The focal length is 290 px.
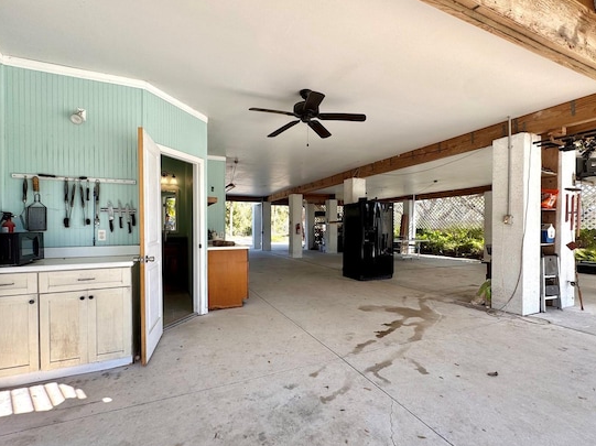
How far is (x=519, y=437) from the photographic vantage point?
63.9 inches

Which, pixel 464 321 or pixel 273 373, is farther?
pixel 464 321

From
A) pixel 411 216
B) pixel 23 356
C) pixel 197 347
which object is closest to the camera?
pixel 23 356

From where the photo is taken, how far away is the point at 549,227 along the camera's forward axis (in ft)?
13.6

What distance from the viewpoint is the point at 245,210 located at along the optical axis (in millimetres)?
28431

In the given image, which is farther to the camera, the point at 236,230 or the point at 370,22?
the point at 236,230

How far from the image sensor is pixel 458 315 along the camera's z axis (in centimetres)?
387

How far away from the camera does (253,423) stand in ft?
5.63

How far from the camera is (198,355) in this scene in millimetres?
2622

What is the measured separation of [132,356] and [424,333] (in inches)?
115

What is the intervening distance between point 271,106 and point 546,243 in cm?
428

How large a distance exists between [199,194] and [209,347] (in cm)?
196

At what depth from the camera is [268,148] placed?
5697 mm

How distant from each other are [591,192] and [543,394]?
28.6ft

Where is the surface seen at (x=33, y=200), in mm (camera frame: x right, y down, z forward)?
(-2420, -199, 2641)

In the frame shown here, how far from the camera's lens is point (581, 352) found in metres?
2.73

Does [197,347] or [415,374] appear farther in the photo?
[197,347]

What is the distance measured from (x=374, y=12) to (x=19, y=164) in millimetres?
3231

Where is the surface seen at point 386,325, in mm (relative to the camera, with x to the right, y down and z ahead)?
(1048, 1225, 3469)

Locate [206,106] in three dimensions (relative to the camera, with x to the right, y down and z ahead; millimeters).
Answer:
(-1147, -1456, 3669)

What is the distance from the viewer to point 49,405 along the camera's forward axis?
1.87m

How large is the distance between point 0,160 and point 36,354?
1697mm

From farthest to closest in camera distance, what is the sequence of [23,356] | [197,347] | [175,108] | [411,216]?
[411,216]
[175,108]
[197,347]
[23,356]
